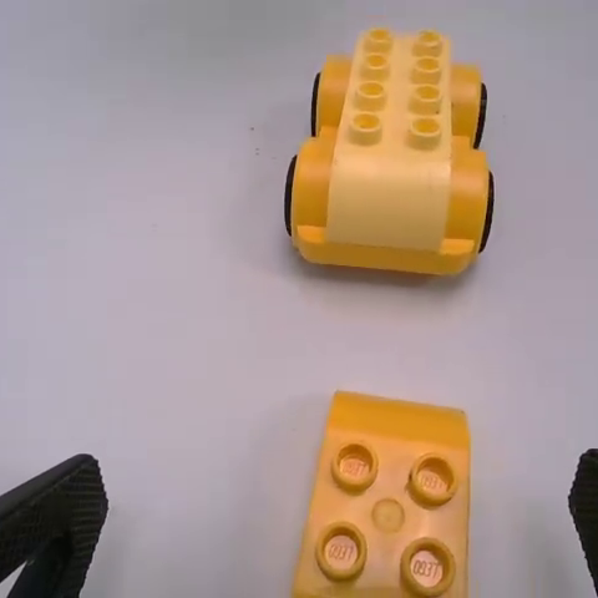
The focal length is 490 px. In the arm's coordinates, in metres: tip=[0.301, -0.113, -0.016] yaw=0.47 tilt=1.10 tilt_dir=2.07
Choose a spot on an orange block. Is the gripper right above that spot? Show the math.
Orange block: at (389, 515)
Spot straight below the gripper: (341, 485)
Offset right in the image ≈ 0.009 m
Offset up in the image ≈ -0.006 m
Image right, in the arm's axes = (cos(yaw), sin(yaw)) = (cos(0.47), sin(0.47)) = (0.892, 0.453)
Image up, in the arm's axes = (-sin(yaw), cos(yaw)) = (-0.453, 0.892)
Move = offset right * image right + offset up * image up = 0.009 * (0.892, 0.453) + (-0.006) * (-0.453, 0.892) = (0.011, -0.001) m
Target = tip + move = (0.301, -0.113) + (0.011, -0.001) = (0.312, -0.114) m
Distance to move = sqrt(0.011^2 + (-0.001)^2) = 0.011 m
Lined up (within 0.02 m)? 0.011 < 0.02, so yes
